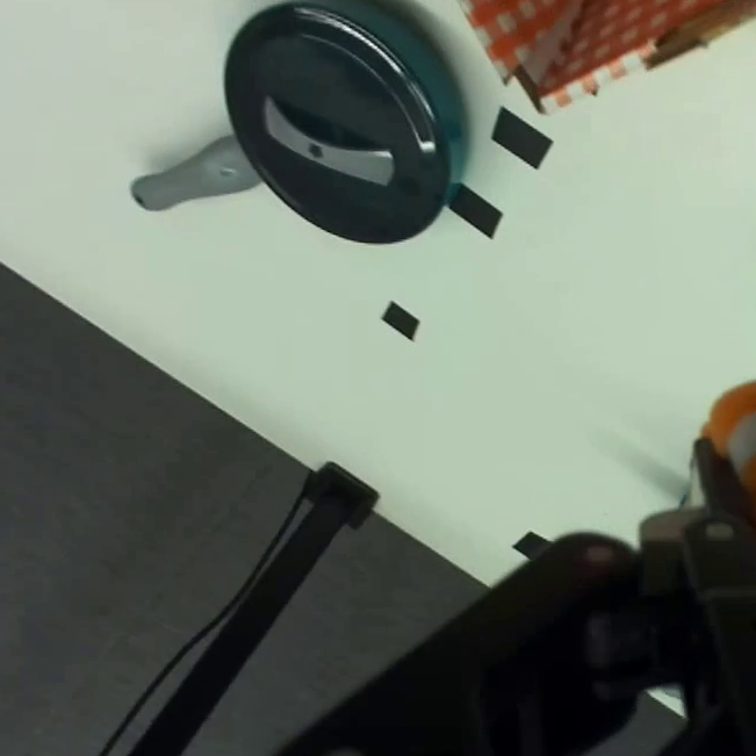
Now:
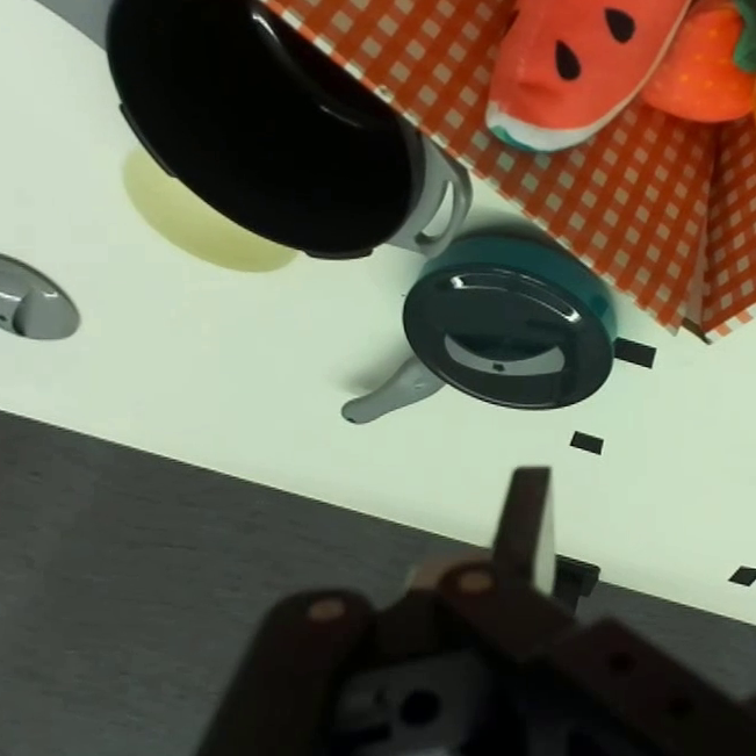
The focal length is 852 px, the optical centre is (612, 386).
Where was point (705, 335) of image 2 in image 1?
[540, 100]
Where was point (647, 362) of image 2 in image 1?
[488, 230]
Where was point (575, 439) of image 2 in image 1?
[389, 312]
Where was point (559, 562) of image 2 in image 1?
[333, 475]
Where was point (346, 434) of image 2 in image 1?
[135, 227]
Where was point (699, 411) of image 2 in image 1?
[530, 311]
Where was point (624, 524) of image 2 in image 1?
[417, 442]
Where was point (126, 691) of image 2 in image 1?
out of view
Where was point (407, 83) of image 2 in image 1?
out of view
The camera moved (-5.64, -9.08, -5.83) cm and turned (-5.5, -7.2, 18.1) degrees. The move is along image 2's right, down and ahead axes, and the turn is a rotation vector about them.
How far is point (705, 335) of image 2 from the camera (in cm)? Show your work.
In image 1: (540, 100)
Lens distortion: small
With the camera's turn undone = (540, 100) rotated by (5.5, 7.2, -18.1) degrees = (544, 31)
Shift in y = 31 - 335 = -304 px
Pixels from centre = 31 - 386 = -355 px
Depth = (focal length × move down - pixels from centre × move ahead) / shift = (852 × (-9.08) - (-355) × (-5.83)) / (-304) = (-7736.16 - 2069.65) / (-304) = -9805.81 / (-304) = 32.3 cm
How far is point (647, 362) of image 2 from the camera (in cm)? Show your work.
In image 1: (488, 230)
Lens distortion: small
With the camera's turn undone = (488, 230) rotated by (5.5, 7.2, -18.1) degrees = (538, 178)
Shift in y = 178 - 362 = -184 px
Pixels from centre = 178 - 386 = -208 px
Depth = (focal length × move down - pixels from centre × move ahead) / shift = (852 × (-9.08) - (-208) × (-5.83)) / (-184) = (-7736.16 - 1212.64) / (-184) = -8948.8 / (-184) = 48.6 cm
